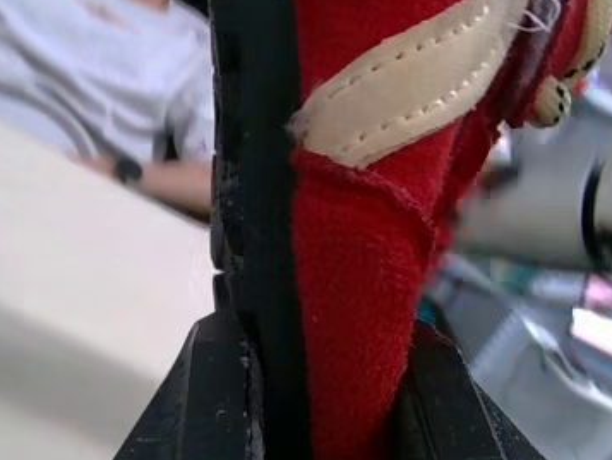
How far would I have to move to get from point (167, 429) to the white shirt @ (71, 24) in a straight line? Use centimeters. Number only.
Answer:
108
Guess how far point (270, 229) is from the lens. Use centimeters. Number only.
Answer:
7
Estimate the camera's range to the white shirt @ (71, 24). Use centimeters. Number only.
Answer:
103
